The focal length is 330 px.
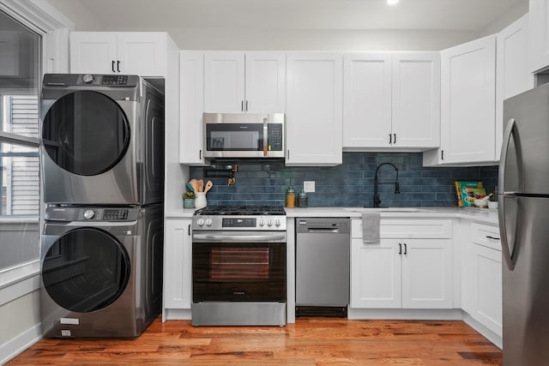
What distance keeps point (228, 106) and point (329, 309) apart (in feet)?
6.38

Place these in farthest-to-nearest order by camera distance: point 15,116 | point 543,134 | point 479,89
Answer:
point 479,89, point 15,116, point 543,134

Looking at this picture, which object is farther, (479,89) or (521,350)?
(479,89)

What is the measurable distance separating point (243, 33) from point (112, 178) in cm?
198

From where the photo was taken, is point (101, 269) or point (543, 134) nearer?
point (543, 134)

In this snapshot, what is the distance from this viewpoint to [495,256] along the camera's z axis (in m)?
2.26

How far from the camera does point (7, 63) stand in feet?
7.27

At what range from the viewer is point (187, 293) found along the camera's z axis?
2.67 meters

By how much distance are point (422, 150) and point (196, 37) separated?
2.52 m

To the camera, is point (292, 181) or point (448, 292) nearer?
point (448, 292)

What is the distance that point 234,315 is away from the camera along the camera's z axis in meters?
2.58

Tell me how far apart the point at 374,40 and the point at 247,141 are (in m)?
1.71

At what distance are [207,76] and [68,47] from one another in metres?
1.11

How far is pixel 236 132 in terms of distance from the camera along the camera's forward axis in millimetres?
2877

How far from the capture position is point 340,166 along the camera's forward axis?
11.0ft

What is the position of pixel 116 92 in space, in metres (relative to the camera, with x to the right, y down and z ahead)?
(-1.13, -0.65, 2.36)

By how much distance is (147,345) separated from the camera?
7.58 feet

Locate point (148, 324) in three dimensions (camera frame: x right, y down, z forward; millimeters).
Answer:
(-985, 1110, 2590)

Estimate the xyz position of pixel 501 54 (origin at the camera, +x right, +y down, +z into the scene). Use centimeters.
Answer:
(175, -99, 255)

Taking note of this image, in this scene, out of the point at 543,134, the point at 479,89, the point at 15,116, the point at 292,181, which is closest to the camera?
the point at 543,134

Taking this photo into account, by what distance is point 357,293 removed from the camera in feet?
8.82

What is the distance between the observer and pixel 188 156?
116 inches

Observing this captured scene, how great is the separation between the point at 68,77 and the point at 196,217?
4.47ft
